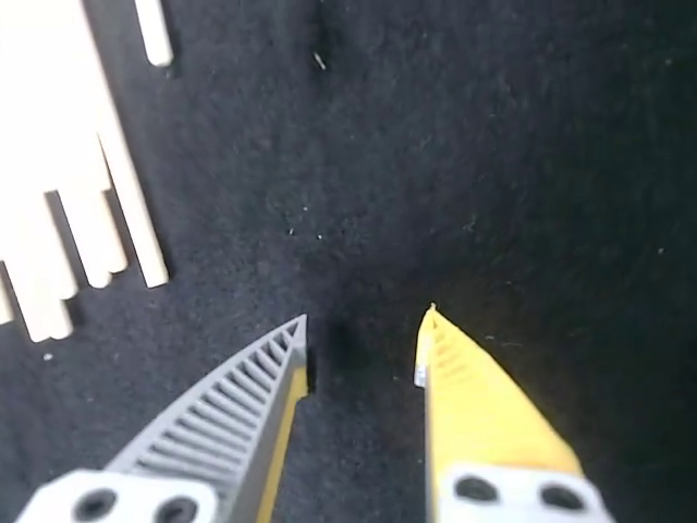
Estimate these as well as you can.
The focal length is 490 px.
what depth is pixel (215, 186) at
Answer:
5.3in.
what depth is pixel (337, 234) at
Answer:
5.2in.
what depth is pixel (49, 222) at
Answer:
5.6in.
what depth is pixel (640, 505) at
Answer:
5.1in.
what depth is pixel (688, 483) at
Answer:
5.0in.
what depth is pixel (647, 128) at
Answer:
4.8in.
